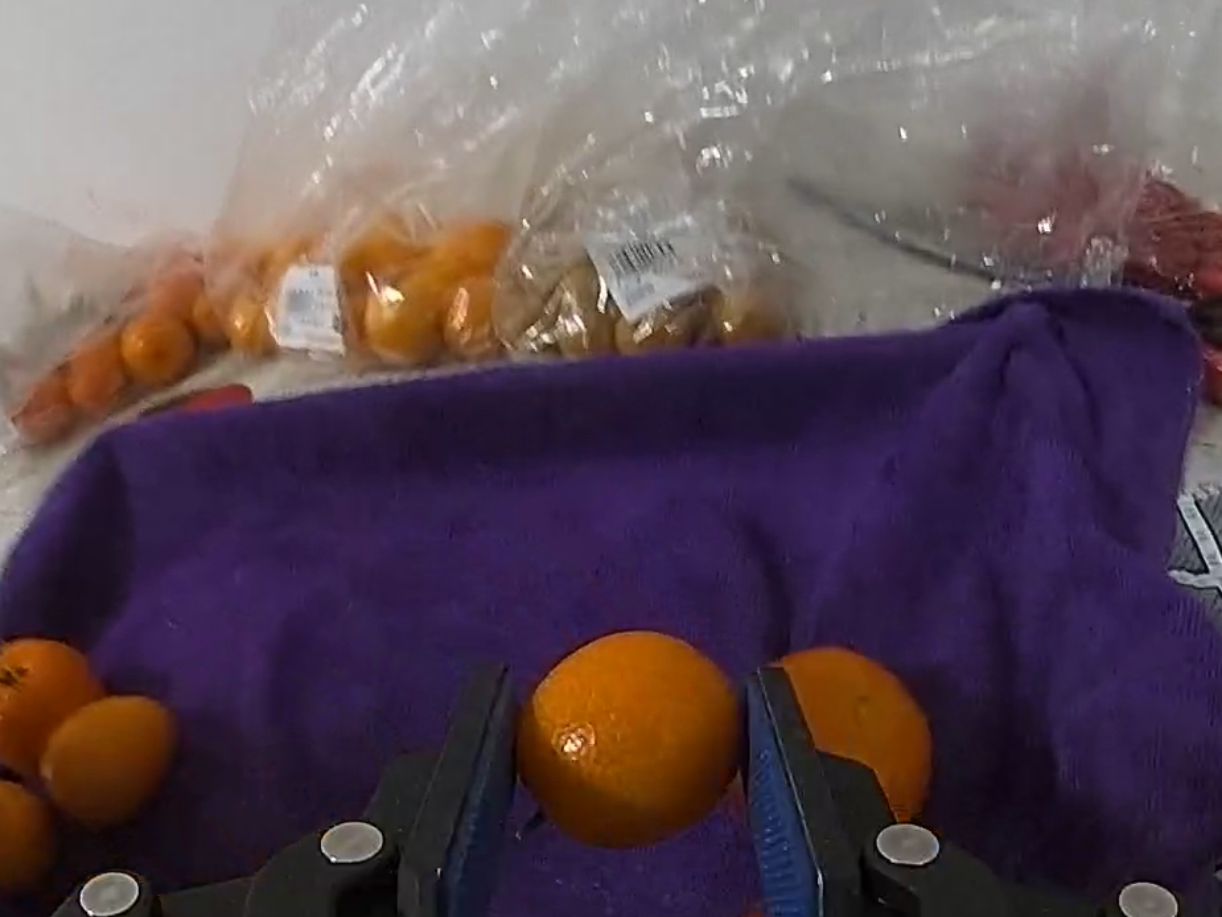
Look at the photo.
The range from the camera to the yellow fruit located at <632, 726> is 104 millimeters.
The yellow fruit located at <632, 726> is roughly 31 millimeters across.
